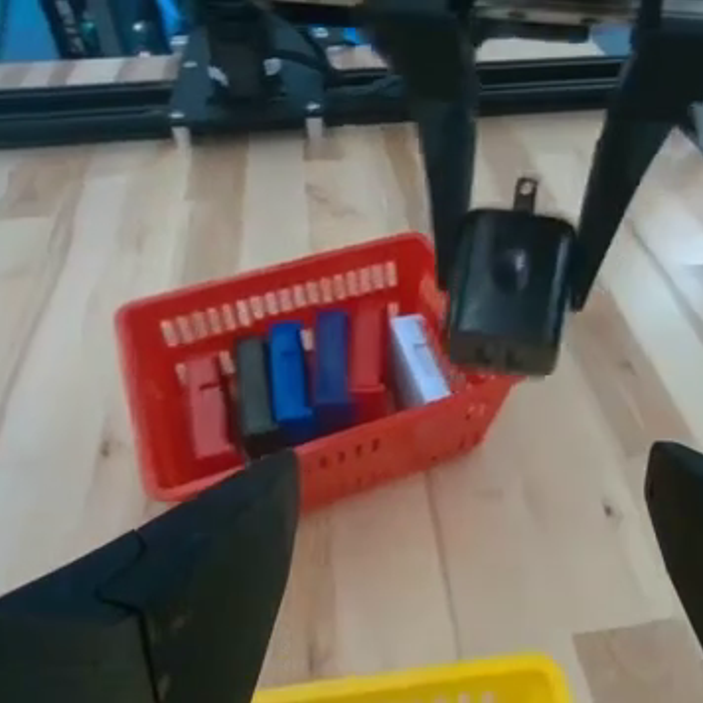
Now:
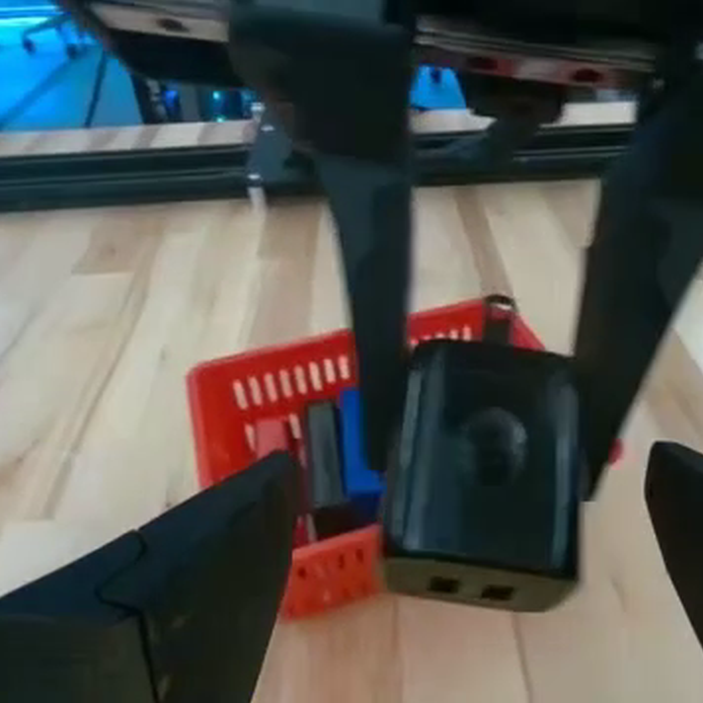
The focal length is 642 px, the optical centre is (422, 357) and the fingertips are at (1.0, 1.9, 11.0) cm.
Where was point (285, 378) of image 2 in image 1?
[214, 315]
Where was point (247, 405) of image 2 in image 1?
[177, 343]
